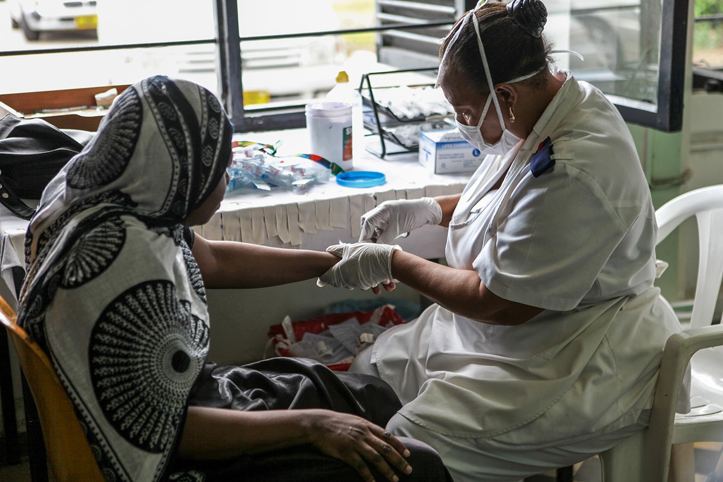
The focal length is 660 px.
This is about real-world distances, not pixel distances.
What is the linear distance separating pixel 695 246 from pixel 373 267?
2.44 metres

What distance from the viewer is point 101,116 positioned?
6.58ft

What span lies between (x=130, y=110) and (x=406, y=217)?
2.96ft

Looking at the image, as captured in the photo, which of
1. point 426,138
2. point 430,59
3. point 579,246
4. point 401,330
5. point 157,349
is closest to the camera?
point 157,349

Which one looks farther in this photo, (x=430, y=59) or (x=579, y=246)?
(x=430, y=59)

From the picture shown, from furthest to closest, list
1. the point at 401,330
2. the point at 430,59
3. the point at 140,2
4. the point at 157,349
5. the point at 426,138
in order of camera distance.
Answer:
the point at 140,2
the point at 430,59
the point at 426,138
the point at 401,330
the point at 157,349

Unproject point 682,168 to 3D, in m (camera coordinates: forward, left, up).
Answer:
(2.96, -1.43, 0.32)

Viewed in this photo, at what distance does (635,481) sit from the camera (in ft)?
4.74

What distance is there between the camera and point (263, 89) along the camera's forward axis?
5223 mm

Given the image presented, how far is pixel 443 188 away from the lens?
6.27ft

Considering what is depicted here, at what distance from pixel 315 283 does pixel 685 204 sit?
45.4 inches

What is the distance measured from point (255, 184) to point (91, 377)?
39.2 inches

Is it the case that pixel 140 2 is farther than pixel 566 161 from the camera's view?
Yes

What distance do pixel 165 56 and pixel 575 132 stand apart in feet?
12.4

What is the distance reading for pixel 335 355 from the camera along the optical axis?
6.26 feet

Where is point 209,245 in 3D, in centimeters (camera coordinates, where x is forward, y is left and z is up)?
(156, 36, -1)

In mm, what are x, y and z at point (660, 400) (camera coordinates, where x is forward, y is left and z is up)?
(1360, -615, -329)

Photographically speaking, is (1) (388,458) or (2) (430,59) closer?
(1) (388,458)

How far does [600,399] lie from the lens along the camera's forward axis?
1.35 m

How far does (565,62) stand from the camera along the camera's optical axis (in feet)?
9.32

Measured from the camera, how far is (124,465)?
97cm

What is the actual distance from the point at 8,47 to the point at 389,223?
244 inches

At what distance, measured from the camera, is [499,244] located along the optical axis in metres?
1.34
